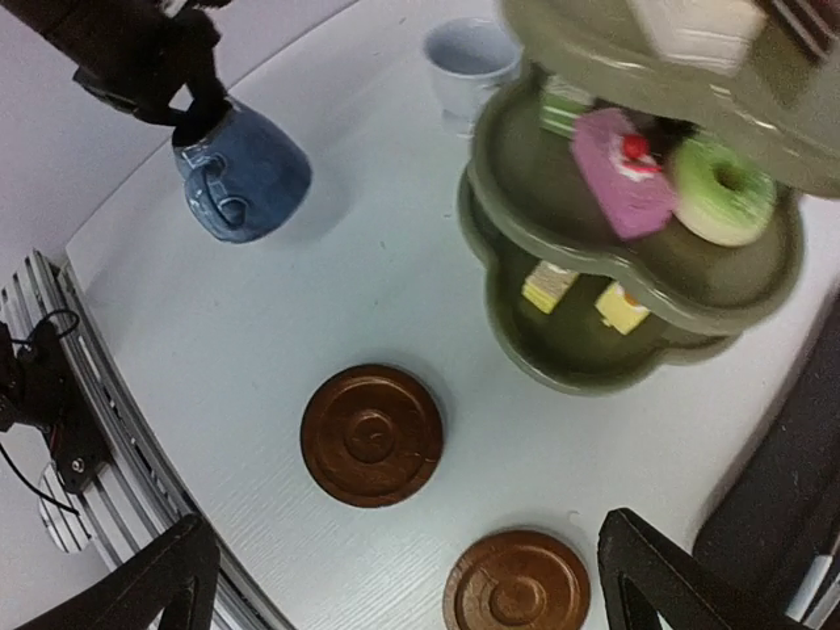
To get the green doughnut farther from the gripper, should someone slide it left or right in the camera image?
right
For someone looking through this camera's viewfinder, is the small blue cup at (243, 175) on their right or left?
left
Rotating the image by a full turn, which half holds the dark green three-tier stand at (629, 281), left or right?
right
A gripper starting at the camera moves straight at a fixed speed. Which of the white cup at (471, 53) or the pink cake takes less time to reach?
the pink cake
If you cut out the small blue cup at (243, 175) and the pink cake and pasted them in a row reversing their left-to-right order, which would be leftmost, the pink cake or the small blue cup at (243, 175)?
the pink cake
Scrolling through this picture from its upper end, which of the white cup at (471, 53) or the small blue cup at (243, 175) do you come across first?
the white cup
